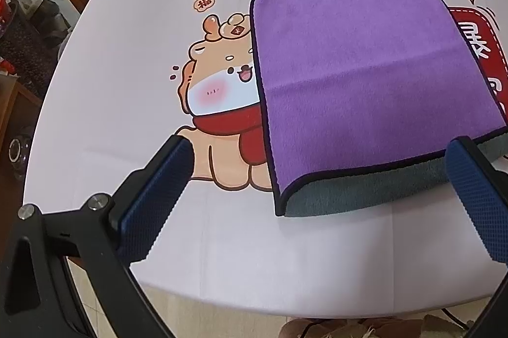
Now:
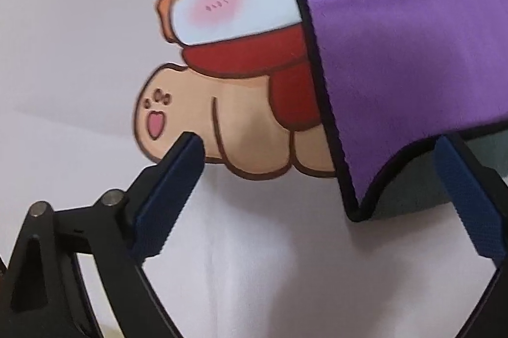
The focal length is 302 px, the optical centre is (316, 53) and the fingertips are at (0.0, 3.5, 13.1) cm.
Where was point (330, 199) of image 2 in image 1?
[269, 204]
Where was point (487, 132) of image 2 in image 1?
[368, 171]
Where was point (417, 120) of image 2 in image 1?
[322, 161]
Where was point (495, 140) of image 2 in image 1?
[375, 177]
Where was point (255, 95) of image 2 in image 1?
[232, 145]
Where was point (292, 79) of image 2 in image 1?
[252, 136]
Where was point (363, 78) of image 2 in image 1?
[291, 136]
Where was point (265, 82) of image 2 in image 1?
[238, 137]
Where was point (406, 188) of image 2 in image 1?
[305, 200]
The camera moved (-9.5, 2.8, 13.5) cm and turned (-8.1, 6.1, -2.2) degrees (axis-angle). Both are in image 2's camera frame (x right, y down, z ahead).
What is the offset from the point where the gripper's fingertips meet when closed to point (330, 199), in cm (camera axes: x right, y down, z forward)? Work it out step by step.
In image 1: (269, 204)
Lens distortion: too large to triangulate
Estimated depth ~ 16.5 cm
Right of the camera ~ 0.8 cm
Down from the camera ~ 8.7 cm
Offset = (right, down, depth) - fingertips = (0.8, 8.7, 16.5) - (0.0, 3.5, 13.1) = (0.8, 5.2, 3.4) cm
Would the fingertips close on that exact spot? no
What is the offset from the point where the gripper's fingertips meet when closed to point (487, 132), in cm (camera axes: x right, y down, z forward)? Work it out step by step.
In image 1: (368, 171)
Lens distortion: too large to triangulate
Estimated depth ~ 17.3 cm
Right of the camera ~ 11.4 cm
Down from the camera ~ 5.3 cm
Offset = (right, down, depth) - fingertips = (11.4, 5.3, 17.3) - (0.0, 3.5, 13.1) = (11.4, 1.8, 4.2) cm
Would the fingertips close on that exact spot? no
